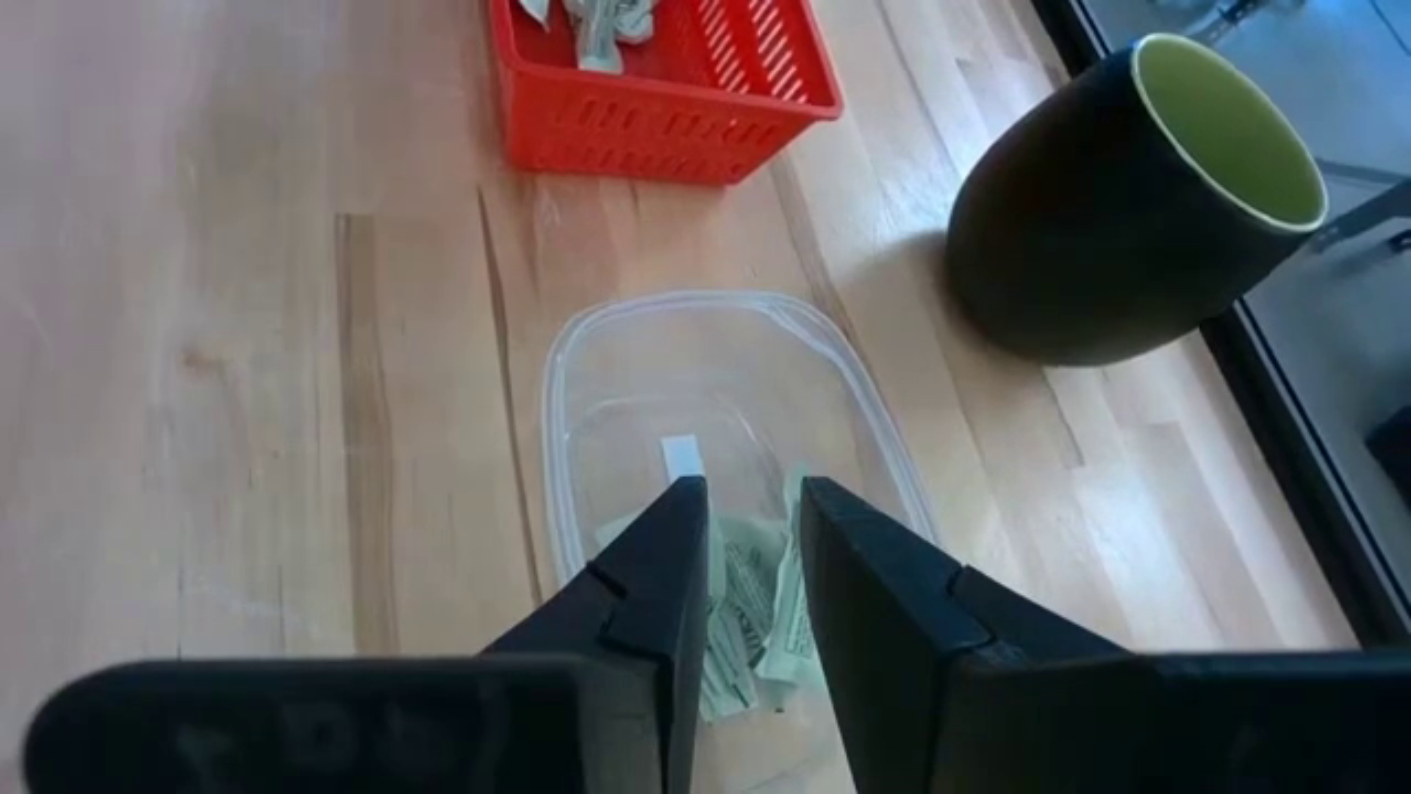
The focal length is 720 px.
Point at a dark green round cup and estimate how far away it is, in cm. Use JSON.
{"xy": [1143, 197], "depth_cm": 22.4}
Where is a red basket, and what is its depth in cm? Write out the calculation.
Pixel: (717, 102)
Opposite edges: (501, 91), (838, 91)
Size in the image = 838 - 501 = 337 px
Actual size ≈ 10.9 cm
Depth = focal length × actual size / size in the image = 720 × 10.9 / 337 = 23.3 cm
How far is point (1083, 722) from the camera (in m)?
0.042
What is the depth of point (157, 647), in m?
0.158
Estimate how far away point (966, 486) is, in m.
0.268
